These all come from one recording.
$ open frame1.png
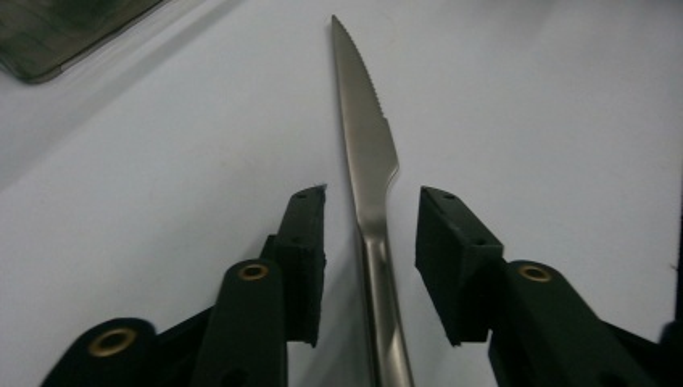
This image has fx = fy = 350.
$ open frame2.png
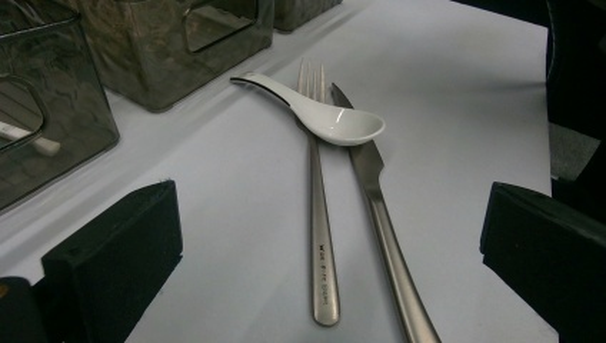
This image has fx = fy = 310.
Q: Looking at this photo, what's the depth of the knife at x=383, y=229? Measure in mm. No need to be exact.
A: 172 mm.
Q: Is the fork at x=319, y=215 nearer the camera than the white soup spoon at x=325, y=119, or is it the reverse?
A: The fork.
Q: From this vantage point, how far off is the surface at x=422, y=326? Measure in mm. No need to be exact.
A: 139 mm.
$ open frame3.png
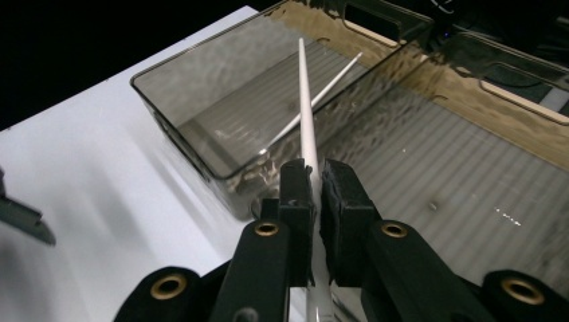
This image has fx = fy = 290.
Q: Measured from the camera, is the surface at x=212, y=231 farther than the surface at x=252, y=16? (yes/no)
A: No.
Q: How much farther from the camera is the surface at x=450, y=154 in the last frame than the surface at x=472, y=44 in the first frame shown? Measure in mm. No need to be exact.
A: 87 mm.
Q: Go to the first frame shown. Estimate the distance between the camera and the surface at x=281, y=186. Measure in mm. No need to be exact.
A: 138 mm.
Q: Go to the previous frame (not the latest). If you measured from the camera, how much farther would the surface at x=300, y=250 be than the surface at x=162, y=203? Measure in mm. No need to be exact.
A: 89 mm.
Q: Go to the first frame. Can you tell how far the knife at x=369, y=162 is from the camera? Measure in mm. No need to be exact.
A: 141 mm.
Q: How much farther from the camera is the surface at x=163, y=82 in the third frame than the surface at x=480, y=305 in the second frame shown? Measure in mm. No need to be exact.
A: 136 mm.
